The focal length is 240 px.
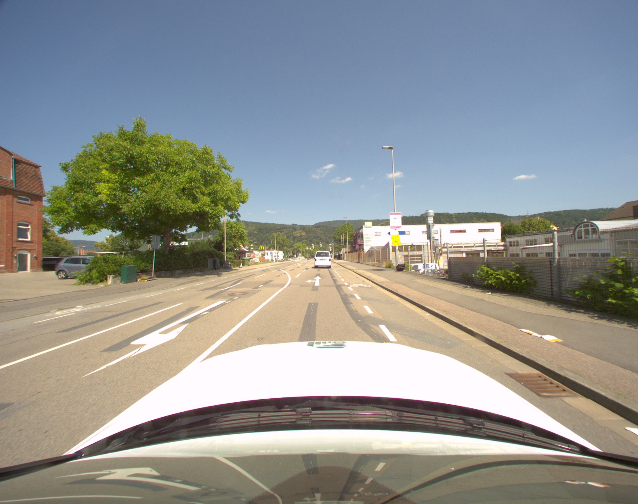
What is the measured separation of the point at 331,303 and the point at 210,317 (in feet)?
11.5

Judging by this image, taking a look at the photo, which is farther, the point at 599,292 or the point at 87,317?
the point at 87,317

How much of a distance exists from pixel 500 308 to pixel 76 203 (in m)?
24.0

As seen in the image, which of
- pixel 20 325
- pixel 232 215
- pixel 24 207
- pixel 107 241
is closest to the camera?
pixel 20 325

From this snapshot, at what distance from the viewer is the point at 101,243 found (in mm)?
70889

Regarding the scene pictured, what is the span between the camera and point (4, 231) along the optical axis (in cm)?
2459

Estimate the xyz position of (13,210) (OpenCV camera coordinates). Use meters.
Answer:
(-32.90, -4.21, 25.35)

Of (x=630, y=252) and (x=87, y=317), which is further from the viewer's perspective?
(x=87, y=317)

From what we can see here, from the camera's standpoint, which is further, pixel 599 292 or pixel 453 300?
pixel 453 300

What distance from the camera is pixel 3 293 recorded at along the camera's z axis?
1193cm

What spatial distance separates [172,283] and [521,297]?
60.8 feet

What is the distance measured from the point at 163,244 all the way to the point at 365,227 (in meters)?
50.6

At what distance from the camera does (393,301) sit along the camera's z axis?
8.03m

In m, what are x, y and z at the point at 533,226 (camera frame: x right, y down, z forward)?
(60.47, -6.78, 68.62)

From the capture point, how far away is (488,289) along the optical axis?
8.11m

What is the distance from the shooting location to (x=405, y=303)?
7.74 m

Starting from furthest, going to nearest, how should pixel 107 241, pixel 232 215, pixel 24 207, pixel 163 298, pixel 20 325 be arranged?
pixel 107 241 → pixel 24 207 → pixel 232 215 → pixel 163 298 → pixel 20 325

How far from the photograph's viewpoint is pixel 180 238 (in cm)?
2478

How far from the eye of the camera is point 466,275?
31.7 feet

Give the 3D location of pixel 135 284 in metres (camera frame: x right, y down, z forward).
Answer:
(-12.00, 2.14, 15.23)

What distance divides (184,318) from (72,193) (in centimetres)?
1720

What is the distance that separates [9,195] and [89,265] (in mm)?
23062

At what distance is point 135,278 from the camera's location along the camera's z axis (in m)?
15.1
